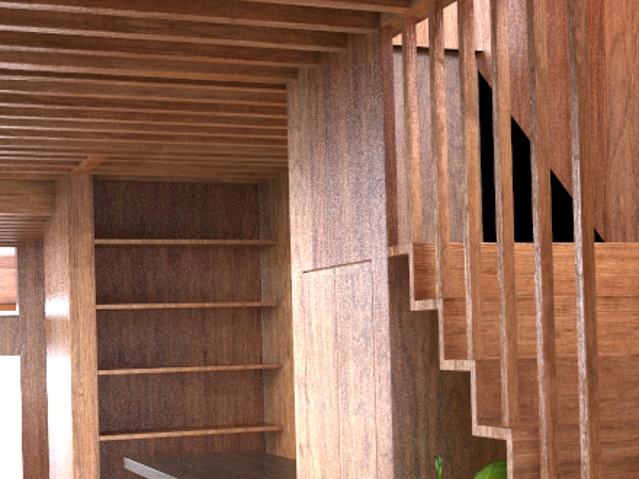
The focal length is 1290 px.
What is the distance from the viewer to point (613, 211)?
14.2ft

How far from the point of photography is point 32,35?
4378 millimetres

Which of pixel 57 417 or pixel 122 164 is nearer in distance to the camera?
pixel 122 164

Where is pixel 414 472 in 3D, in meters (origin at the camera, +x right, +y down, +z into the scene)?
(0.30, 0.74, 4.04)

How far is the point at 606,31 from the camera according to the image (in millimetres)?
4394

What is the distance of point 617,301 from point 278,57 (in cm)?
155

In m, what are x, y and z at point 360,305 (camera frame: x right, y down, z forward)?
(0.14, 0.22, 4.29)

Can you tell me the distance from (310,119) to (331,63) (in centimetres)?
30

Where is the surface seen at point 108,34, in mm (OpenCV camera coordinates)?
(-665, -648, 4196)

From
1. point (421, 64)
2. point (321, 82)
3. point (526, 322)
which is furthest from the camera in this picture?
point (421, 64)

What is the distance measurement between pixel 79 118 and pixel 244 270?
267 cm

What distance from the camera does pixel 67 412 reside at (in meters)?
7.58

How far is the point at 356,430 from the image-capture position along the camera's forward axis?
4.33 m

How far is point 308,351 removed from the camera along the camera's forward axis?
15.8 ft

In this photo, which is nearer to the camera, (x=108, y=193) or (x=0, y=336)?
(x=108, y=193)

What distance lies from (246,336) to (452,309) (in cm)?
462

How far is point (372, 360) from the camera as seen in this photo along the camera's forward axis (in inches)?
165

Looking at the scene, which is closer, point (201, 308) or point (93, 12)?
point (93, 12)

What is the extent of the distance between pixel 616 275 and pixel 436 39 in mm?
975

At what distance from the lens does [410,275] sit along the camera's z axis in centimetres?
390

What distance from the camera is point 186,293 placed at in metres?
8.11

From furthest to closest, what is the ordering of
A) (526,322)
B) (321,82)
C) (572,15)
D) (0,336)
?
1. (0,336)
2. (321,82)
3. (526,322)
4. (572,15)

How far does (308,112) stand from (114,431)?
3630mm
